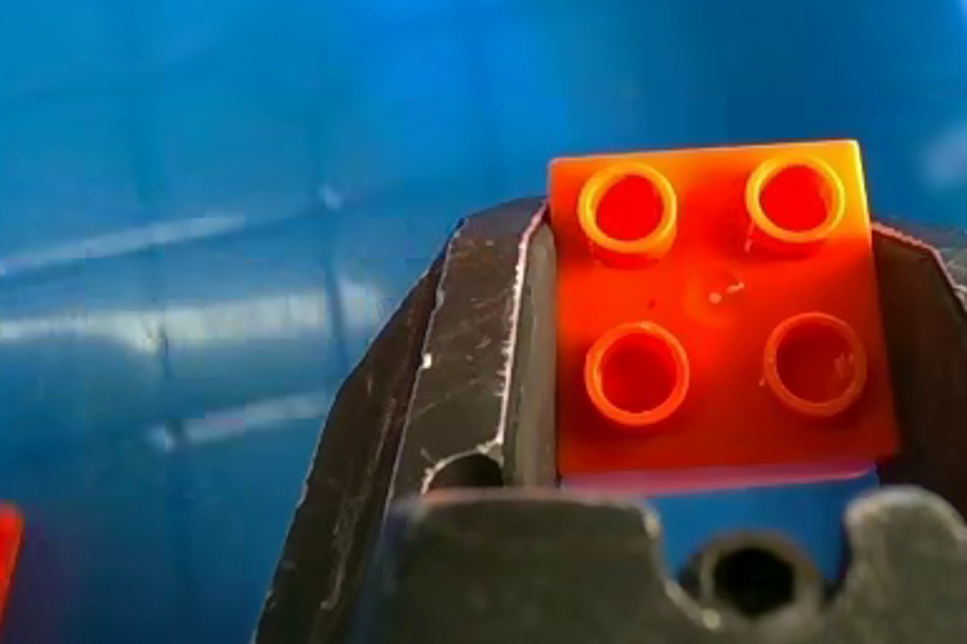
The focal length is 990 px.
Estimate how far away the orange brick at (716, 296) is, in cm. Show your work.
Physical span ≈ 3.2 cm
Edges: (707, 150), (728, 485)
Apparent span = sqrt((728 - 707)^2 + (485 - 150)^2) = 336 px
Distance from the camera = focal length * physical span / apparent span = 990 * 3.2 / 336 = 9.4 cm
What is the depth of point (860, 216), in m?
0.096
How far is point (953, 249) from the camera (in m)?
0.086
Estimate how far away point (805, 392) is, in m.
0.092
